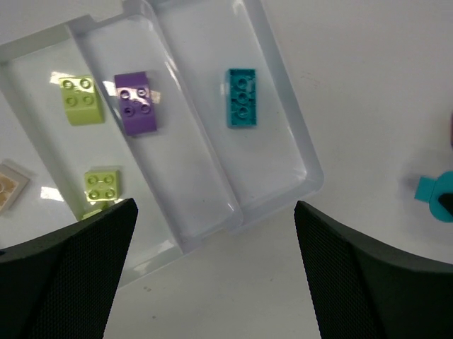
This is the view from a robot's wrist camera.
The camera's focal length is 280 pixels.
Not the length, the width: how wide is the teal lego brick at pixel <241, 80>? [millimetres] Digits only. 34
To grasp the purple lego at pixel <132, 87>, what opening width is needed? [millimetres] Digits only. 31
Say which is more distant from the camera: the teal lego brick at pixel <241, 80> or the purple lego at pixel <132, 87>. teal lego brick
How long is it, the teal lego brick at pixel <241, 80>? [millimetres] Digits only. 65
